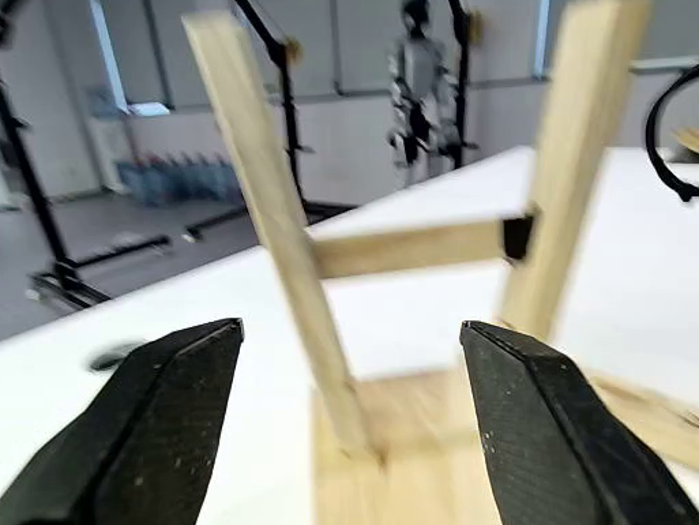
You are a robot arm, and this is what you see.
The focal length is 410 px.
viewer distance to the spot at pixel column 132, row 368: 2.7 inches
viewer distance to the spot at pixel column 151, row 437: 2.4 inches
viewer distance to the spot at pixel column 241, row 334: 4.0 inches
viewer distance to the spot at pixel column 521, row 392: 2.7 inches
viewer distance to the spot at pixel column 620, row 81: 7.0 inches
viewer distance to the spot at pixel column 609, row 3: 6.7 inches
